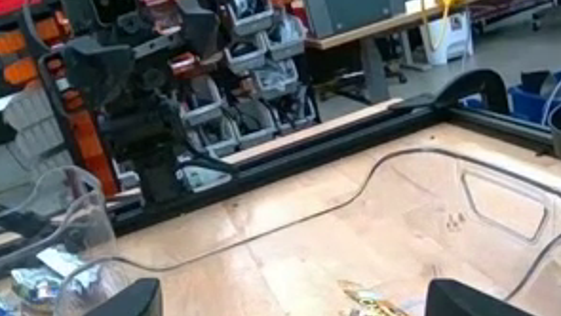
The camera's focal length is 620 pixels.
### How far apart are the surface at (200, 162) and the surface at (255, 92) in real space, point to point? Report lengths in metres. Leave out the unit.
1.66

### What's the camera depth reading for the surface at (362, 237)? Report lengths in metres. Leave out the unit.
0.55

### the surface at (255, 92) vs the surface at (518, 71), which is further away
surface at (518, 71)

